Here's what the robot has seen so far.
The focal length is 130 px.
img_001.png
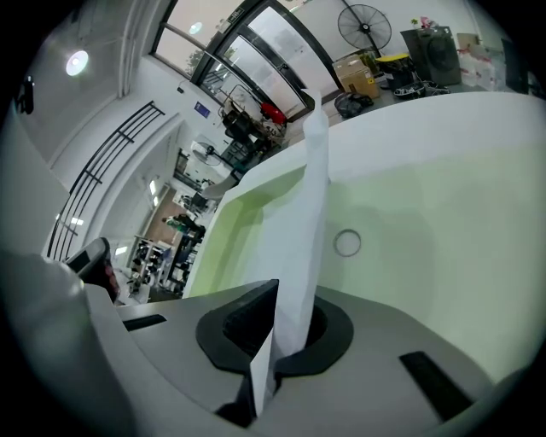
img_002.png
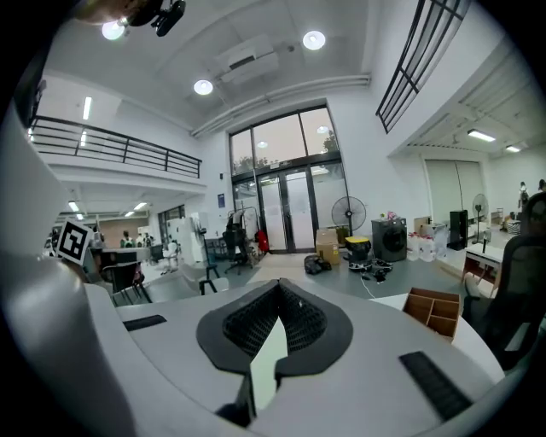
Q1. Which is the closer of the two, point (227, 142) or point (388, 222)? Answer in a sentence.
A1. It's point (388, 222).

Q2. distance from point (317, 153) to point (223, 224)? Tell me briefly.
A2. Somewhere around 3.57m.

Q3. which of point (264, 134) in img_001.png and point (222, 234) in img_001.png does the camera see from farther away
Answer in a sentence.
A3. I'd go with point (264, 134) in img_001.png.

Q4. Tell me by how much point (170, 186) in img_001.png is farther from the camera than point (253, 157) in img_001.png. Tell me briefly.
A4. Around 1.67m deeper.

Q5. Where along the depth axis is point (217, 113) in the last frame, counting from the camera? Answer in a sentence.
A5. Its depth is about 3.63m.

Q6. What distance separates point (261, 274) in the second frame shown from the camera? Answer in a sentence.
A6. The camera is 2.56m from point (261, 274) in the second frame shown.

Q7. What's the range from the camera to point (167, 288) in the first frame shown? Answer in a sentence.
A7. The camera is 2.25m from point (167, 288) in the first frame shown.

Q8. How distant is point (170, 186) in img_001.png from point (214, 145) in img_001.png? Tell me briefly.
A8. About 3.73m apart.

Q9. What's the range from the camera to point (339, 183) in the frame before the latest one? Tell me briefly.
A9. Roughly 0.15m.

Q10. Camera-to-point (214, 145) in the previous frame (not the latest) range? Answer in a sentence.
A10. The depth is 3.38m.

